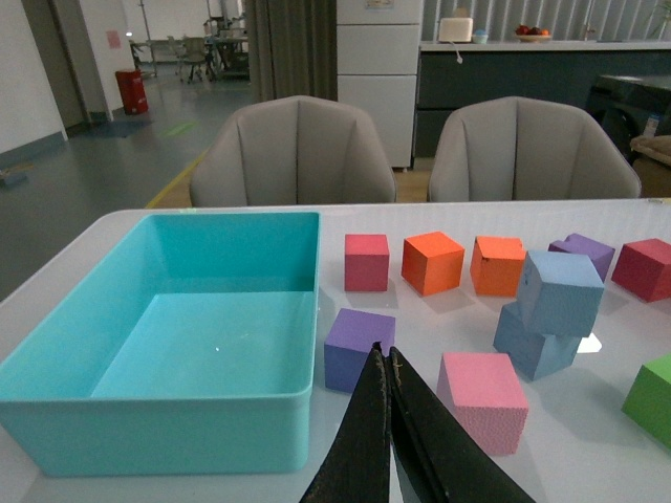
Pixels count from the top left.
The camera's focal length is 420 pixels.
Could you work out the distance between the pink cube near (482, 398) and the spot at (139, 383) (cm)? 33.9 cm
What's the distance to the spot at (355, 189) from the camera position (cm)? 97.5 cm
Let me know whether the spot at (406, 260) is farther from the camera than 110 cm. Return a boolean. false
